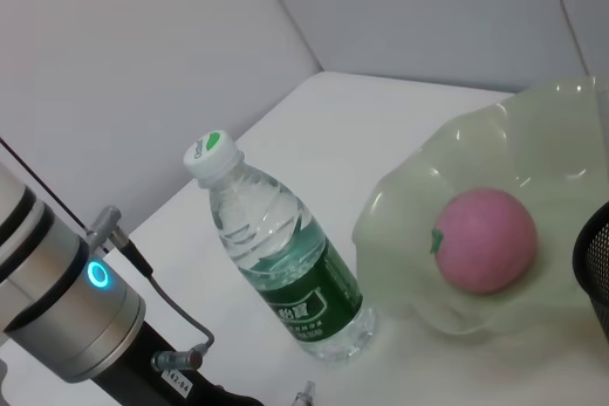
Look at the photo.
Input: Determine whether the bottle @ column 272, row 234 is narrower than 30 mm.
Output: no
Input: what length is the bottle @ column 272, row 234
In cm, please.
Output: 17.9 cm
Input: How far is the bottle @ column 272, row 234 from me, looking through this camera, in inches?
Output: 17.1 in
